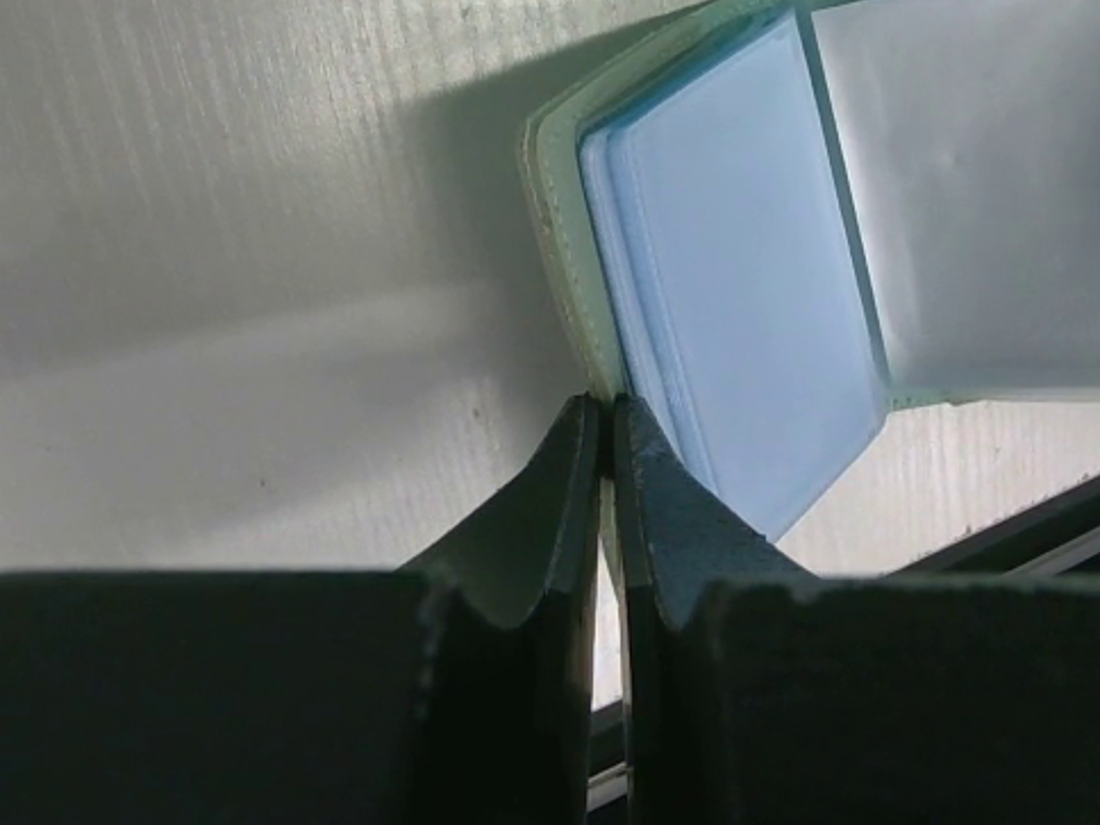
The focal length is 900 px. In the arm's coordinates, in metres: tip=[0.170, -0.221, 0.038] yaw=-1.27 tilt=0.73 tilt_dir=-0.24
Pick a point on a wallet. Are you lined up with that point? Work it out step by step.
Wallet: at (901, 178)
Spot straight below the gripper: (523, 363)
Offset right in the image ≈ 0.069 m
Offset up in the image ≈ 0.035 m
Image right, in the arm's axes = (cos(yaw), sin(yaw)) = (cos(-1.27), sin(-1.27)) = (0.296, -0.955)
Image up, in the arm's axes = (-sin(yaw), cos(yaw)) = (0.955, 0.296)
Move = offset right · image right + offset up · image up = 0.069 · (0.296, -0.955) + 0.035 · (0.955, 0.296) = (0.054, -0.056) m
New position = tip + move = (0.170, -0.221) + (0.054, -0.056) = (0.224, -0.277) m
Distance to move = √(0.054² + (-0.056)²) = 0.078 m
Lined up (within 0.02 m)? 0.078 ≥ 0.02, so no
